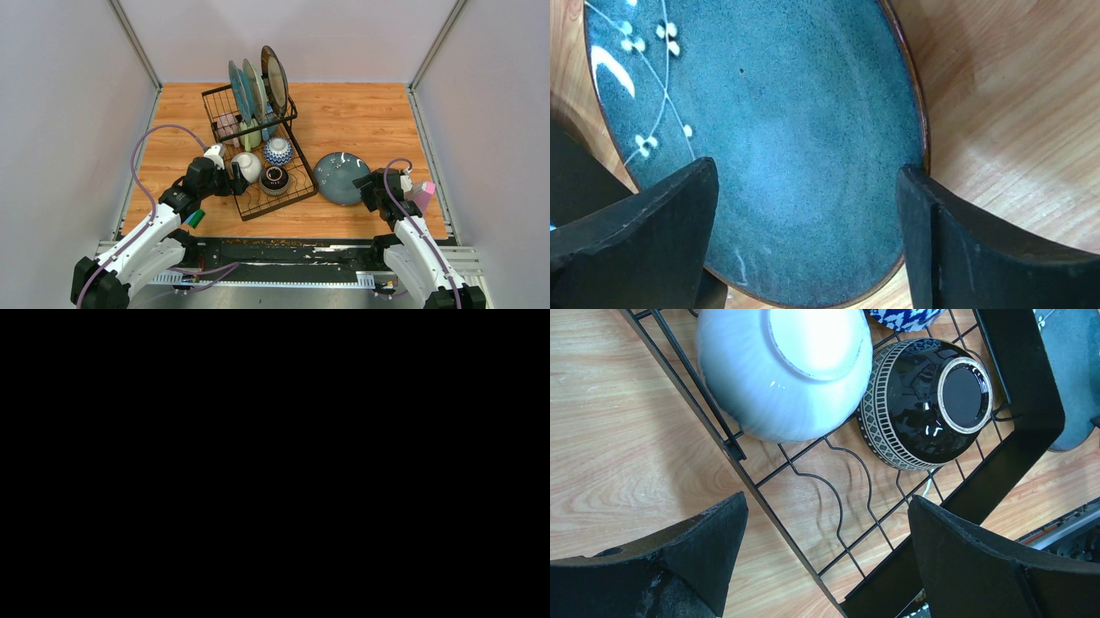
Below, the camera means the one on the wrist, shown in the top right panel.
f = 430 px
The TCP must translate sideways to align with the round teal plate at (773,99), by 1.7 cm left.
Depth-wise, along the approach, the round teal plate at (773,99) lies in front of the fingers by 5.2 cm.
